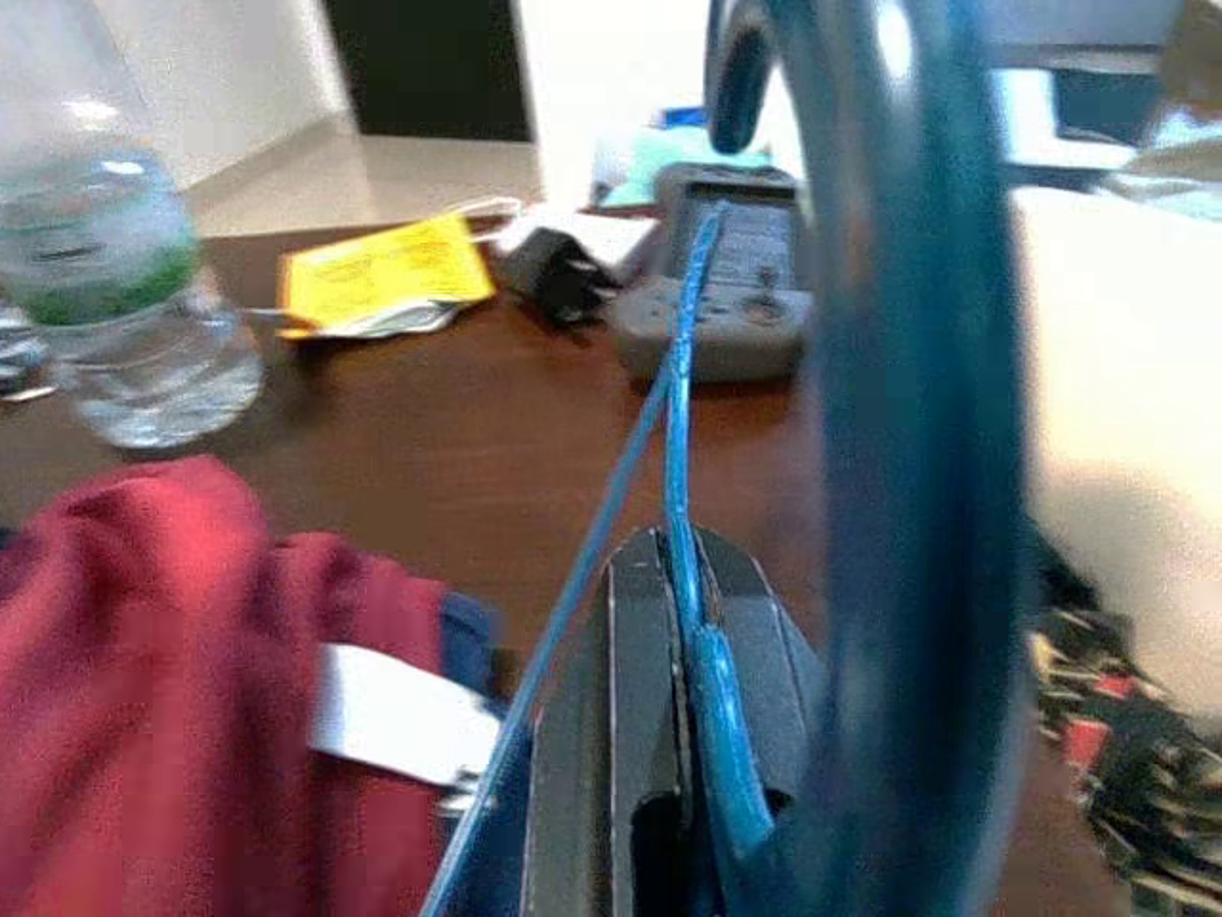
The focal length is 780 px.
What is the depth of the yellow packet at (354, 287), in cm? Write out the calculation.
Physical size ≈ 12.9 cm
Edge pixels: (282, 306), (480, 256)
Size in pixels = √((480 − 282)² + (306 − 256)²) = 204 px
Distance = focal length × physical size / size in pixels = 780 × 12.9 / 204 = 49.3 cm
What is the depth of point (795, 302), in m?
0.380
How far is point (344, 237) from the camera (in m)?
0.575
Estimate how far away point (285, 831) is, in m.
0.150
